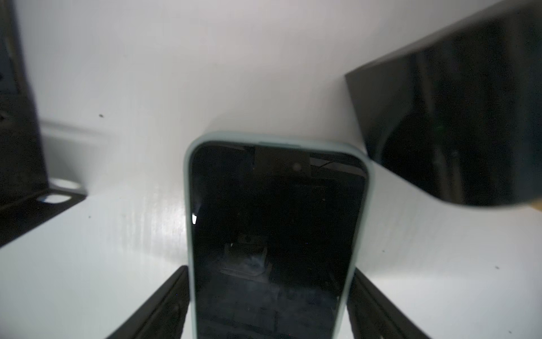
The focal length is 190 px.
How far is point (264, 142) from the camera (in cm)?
7.1
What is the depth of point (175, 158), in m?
0.084
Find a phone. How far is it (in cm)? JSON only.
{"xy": [277, 194], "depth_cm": 7.6}
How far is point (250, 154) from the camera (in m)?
0.072
